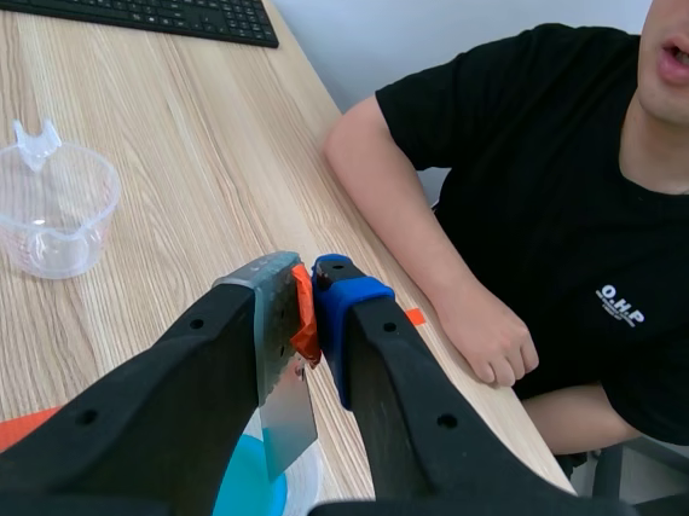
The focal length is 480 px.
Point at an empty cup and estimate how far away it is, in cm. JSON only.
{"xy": [50, 209], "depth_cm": 43.5}
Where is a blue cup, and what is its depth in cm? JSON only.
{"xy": [250, 505], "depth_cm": 34.5}
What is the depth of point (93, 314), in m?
0.399
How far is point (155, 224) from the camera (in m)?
0.475
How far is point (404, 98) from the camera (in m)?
0.581
